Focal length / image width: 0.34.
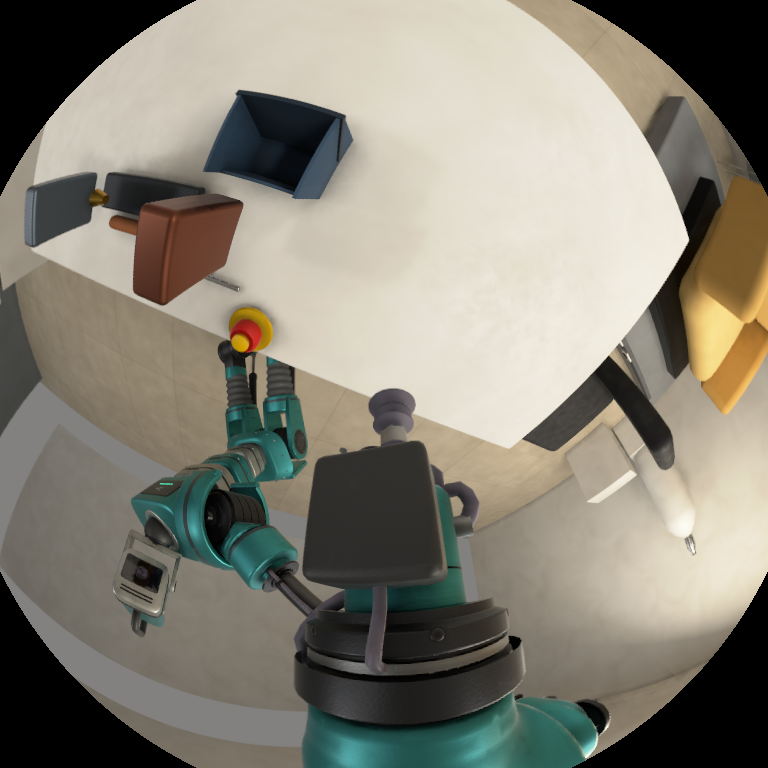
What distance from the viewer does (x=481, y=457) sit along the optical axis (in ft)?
6.98

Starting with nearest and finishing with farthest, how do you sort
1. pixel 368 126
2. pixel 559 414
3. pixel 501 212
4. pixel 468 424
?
pixel 368 126 → pixel 501 212 → pixel 468 424 → pixel 559 414

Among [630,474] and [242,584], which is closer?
[630,474]

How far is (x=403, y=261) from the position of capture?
36.0 centimetres

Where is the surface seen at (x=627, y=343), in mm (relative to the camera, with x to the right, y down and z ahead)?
(1477, -246, 1052)

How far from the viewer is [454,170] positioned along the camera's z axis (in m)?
0.27

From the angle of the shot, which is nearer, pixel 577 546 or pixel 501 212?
pixel 501 212

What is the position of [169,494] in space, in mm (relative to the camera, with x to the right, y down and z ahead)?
(-398, 205, 329)

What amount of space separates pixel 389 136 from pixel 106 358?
2.60 m

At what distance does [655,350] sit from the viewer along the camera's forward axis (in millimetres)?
1169

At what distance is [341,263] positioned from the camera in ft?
1.18

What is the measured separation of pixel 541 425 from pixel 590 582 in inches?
112.29

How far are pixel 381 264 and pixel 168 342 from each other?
167.2cm

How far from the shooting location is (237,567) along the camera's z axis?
25.9 cm

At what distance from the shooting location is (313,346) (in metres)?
0.45

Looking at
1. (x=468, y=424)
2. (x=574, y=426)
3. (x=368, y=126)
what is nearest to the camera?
(x=368, y=126)

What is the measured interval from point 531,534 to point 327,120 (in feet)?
13.60

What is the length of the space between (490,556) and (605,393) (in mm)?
3602

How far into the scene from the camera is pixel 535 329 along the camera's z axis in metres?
0.44

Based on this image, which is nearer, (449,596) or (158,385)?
(449,596)

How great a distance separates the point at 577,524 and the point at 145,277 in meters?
3.86

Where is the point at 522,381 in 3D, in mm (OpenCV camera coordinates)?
(311, -6, 522)

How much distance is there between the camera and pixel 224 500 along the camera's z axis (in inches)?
12.58
